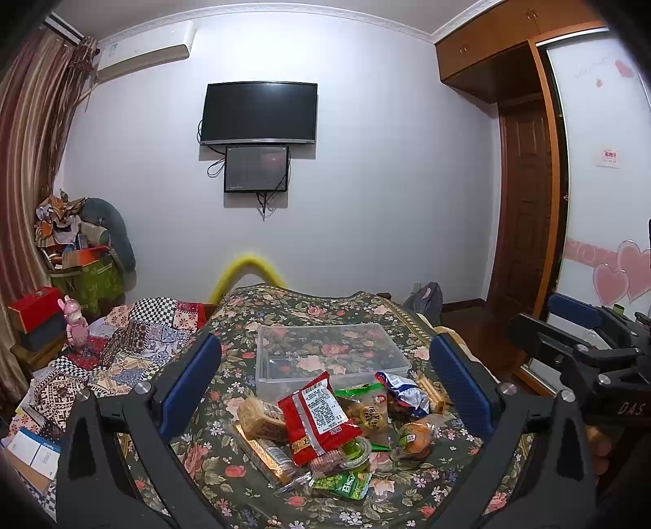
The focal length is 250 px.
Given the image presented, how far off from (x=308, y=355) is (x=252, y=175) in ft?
3.942

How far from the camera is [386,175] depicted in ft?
5.380

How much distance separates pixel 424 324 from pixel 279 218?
1160mm

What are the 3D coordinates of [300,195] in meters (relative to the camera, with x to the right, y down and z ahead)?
(-0.162, -0.428, 1.554)

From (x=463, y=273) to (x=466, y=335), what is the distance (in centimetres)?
60.0

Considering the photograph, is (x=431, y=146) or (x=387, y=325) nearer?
(x=387, y=325)

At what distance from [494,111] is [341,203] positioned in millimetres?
1892

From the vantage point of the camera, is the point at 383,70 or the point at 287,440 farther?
the point at 383,70

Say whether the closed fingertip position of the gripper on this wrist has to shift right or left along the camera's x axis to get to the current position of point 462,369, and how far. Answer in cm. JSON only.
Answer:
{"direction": "right", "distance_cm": 5.4}

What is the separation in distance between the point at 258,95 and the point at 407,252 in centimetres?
153.1

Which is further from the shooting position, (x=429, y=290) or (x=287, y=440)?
(x=429, y=290)

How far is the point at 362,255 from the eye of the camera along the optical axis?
5.746 feet

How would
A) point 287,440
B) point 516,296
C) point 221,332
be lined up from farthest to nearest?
1. point 516,296
2. point 221,332
3. point 287,440

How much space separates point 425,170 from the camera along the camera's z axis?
5.550 ft

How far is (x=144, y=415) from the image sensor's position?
0.049m

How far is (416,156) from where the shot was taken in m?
1.649

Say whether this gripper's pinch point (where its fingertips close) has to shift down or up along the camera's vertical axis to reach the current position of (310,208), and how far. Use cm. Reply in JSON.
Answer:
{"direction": "up", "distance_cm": 38.6}

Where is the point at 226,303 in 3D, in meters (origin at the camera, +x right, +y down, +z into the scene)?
(-0.318, 0.129, 0.749)

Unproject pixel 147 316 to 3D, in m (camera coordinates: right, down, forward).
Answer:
(-0.753, 0.226, 0.840)

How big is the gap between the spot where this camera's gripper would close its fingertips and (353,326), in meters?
0.393

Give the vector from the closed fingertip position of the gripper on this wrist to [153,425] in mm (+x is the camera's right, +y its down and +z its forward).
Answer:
(-49, 11, -84)

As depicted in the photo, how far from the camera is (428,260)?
189.1cm

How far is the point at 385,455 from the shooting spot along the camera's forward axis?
0.265 metres

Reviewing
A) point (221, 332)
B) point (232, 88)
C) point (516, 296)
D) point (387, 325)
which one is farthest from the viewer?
point (516, 296)

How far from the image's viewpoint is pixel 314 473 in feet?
0.687

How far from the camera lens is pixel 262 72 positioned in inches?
50.10

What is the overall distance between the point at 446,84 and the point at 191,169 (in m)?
2.096
